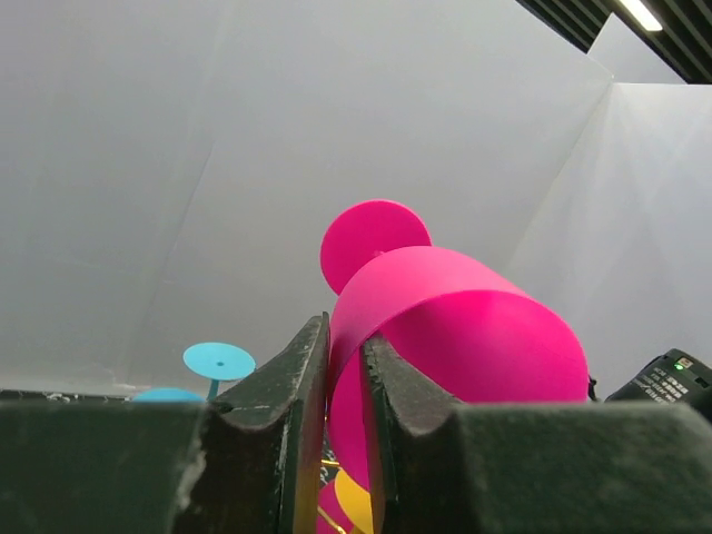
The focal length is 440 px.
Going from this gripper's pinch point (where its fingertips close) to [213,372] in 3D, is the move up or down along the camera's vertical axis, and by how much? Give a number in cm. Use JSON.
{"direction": "down", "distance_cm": 8.5}

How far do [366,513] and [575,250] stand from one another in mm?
823

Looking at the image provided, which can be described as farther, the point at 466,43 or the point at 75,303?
the point at 466,43

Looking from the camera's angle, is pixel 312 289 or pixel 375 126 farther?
pixel 312 289

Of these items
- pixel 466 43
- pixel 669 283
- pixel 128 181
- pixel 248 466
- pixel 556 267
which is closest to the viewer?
pixel 248 466

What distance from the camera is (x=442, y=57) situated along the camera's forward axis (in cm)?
82.8

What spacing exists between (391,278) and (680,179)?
2.940 ft

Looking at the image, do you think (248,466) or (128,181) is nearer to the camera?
(248,466)

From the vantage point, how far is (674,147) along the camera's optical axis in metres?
0.82

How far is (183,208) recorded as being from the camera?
29.73 inches

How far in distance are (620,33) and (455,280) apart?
5.301 ft

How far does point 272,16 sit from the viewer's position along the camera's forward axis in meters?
0.69

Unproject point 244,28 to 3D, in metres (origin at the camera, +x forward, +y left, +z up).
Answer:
(0.676, 0.162, 0.378)

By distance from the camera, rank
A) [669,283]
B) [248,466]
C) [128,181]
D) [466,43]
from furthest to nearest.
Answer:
[466,43] > [669,283] > [128,181] > [248,466]

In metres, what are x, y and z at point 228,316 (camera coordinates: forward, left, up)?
(0.875, 0.239, -0.094)

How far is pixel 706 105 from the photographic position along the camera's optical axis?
78.3 centimetres

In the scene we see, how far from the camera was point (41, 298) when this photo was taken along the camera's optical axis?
71.2 cm

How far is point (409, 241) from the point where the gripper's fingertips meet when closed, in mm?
139

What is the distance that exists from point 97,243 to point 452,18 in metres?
0.75

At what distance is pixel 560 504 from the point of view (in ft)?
0.10

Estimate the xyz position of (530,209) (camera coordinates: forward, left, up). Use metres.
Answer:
(1.076, -0.452, 0.149)

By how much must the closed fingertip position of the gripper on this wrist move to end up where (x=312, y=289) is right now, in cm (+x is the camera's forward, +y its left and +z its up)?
(78.3, 7.4, -2.4)

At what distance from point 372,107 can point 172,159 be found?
0.37m

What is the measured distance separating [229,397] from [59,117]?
0.71 metres

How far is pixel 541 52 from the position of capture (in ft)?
2.97

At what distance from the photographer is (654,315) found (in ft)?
2.55

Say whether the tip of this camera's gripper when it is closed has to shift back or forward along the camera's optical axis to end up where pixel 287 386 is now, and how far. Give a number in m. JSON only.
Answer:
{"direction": "back", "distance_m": 0.063}
